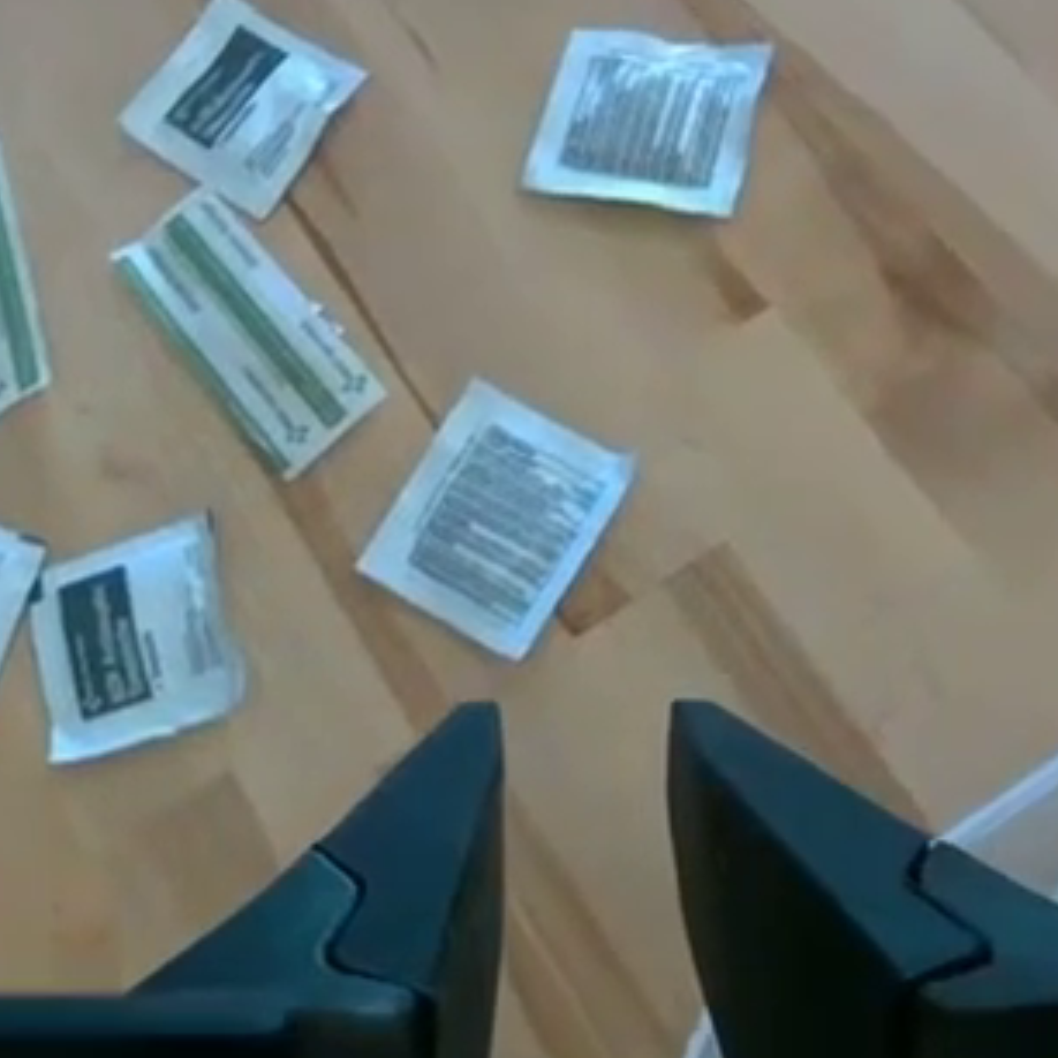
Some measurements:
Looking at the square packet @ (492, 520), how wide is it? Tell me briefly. About 4.9 cm.
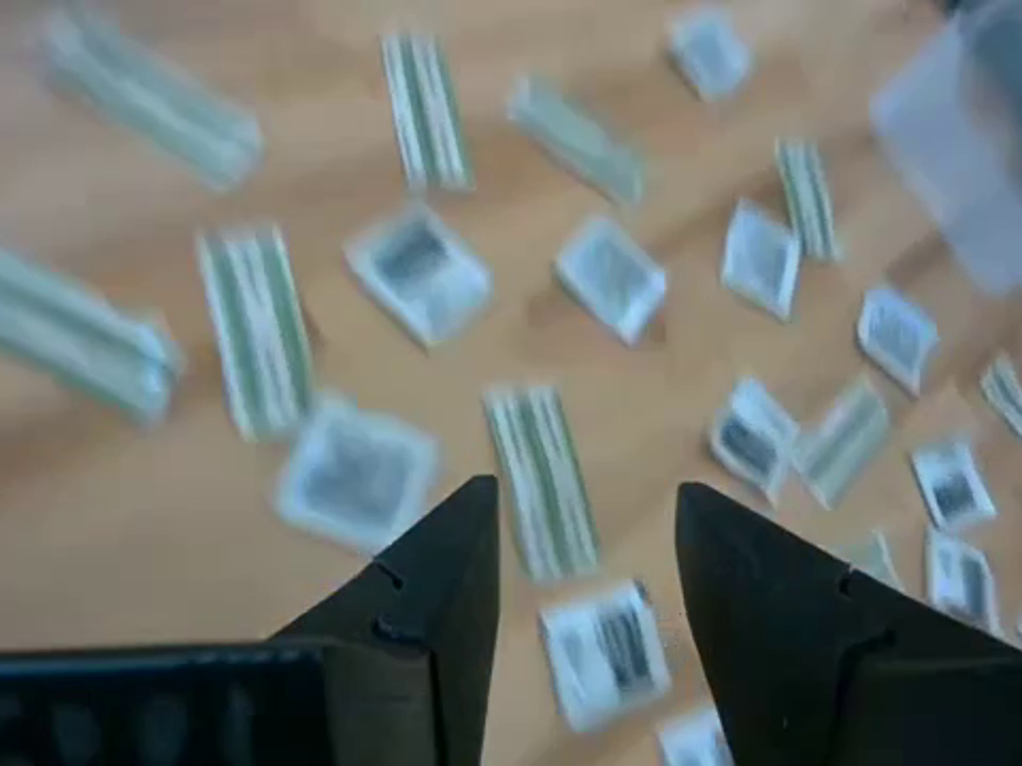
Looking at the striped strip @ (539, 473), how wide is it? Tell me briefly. About 3.0 cm.
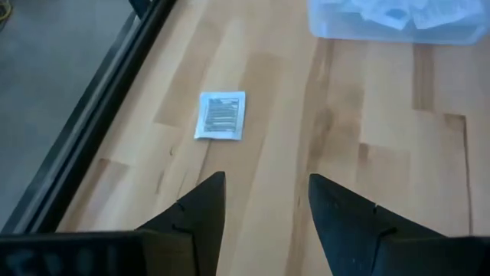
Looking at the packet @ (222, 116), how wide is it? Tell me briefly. About 5.2 cm.
